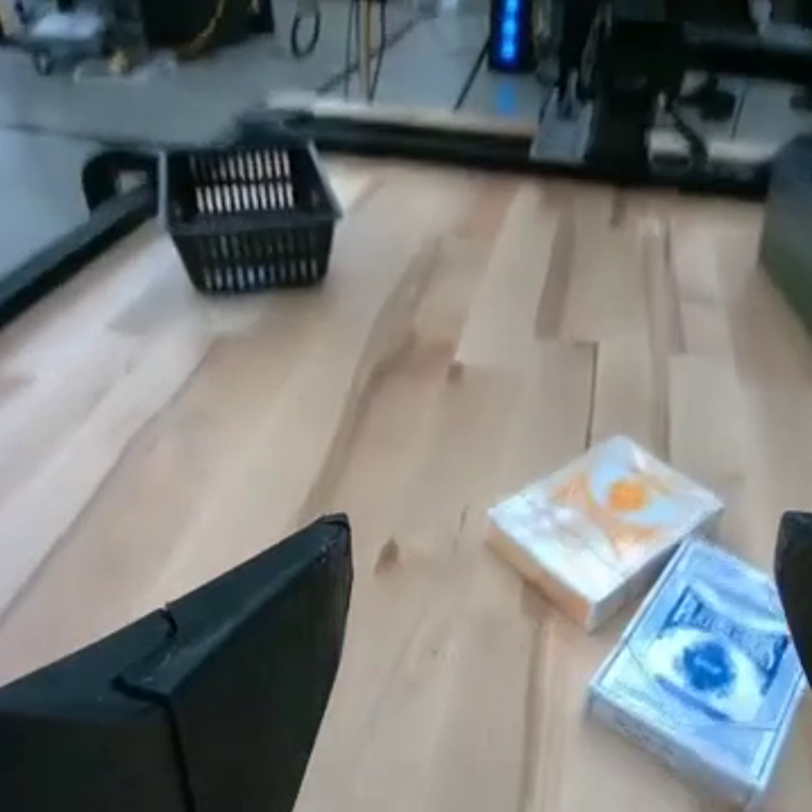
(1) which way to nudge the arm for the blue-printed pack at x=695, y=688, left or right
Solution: right
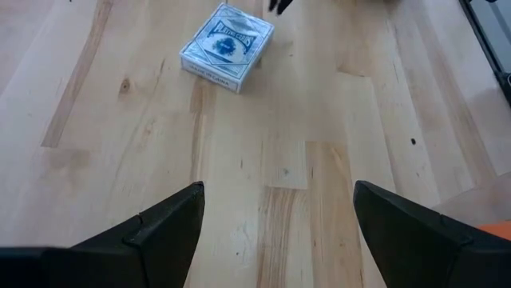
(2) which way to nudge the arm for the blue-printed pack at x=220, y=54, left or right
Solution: left
